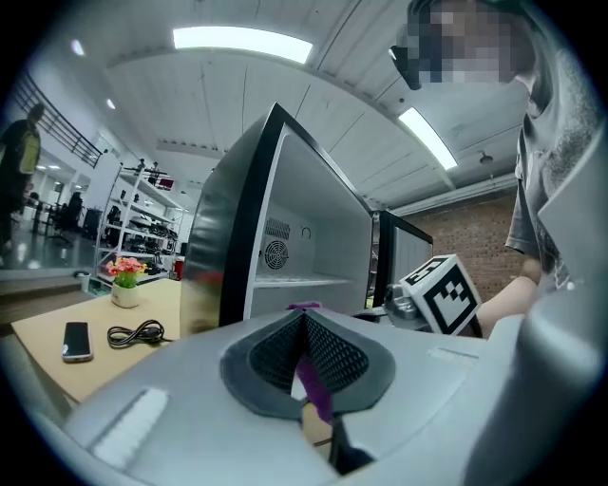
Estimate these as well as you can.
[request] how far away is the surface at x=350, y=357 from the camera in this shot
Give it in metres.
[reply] Depth: 0.060 metres.
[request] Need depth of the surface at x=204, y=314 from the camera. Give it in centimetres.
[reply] Approximately 13.7 centimetres.
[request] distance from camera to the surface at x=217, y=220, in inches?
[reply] Its depth is about 5.8 inches.
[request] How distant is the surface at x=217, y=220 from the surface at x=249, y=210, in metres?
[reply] 0.059 metres
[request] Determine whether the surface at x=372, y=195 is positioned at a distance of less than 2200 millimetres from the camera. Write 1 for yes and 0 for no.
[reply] 0
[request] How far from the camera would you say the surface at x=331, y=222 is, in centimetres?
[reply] Its depth is about 46.3 centimetres.
